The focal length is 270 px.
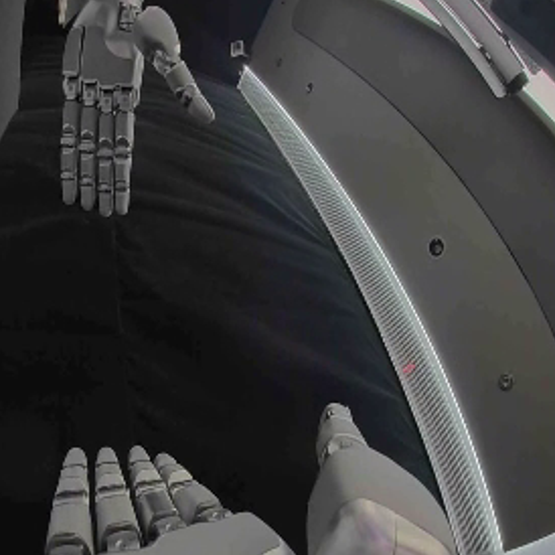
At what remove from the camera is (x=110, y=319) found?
0.62 metres

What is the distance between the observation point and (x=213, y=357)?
74.0 centimetres

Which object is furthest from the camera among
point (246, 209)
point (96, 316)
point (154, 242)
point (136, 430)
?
point (246, 209)

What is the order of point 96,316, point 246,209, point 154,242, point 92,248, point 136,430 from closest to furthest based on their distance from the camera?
point 136,430, point 96,316, point 92,248, point 154,242, point 246,209

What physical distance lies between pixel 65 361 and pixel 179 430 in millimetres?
307

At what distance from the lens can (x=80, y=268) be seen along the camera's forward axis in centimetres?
63.9

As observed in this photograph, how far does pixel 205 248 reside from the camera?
97.9 cm

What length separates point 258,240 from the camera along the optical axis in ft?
3.92

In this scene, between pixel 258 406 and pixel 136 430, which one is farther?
pixel 258 406

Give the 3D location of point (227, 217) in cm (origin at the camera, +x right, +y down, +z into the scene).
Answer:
(-20.9, -21.1, 116.9)

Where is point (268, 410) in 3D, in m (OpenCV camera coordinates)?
(-0.022, 0.305, 0.741)

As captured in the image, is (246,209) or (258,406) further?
(246,209)

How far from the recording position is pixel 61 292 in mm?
567

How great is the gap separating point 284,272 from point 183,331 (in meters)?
0.55

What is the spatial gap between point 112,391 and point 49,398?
0.15 meters

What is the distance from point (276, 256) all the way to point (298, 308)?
0.23 metres

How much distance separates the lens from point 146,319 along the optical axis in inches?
26.85

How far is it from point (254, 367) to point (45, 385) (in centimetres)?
57.7

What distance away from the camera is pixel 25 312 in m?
0.47

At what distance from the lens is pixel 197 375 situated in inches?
26.62

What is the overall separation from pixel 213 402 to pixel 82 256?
1.699ft

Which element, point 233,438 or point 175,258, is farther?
point 175,258

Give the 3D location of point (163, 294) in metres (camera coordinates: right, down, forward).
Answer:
(-0.337, 0.032, 0.758)
